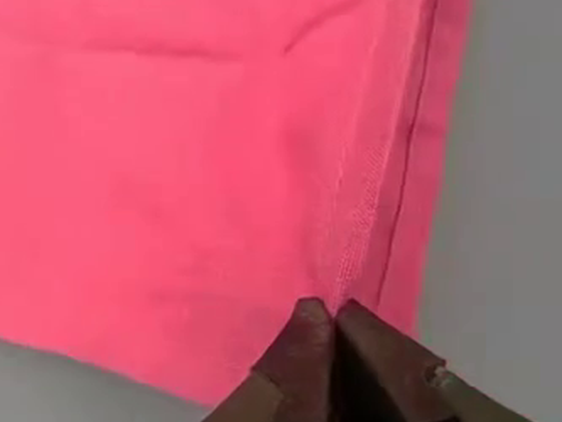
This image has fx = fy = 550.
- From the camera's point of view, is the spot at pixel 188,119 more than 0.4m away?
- No
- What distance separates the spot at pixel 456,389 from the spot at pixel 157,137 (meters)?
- 0.16m
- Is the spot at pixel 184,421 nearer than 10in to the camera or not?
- Yes
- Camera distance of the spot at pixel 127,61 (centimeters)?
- 21cm
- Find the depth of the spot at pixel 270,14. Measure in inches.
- 9in
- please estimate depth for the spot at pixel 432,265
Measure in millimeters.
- 201mm
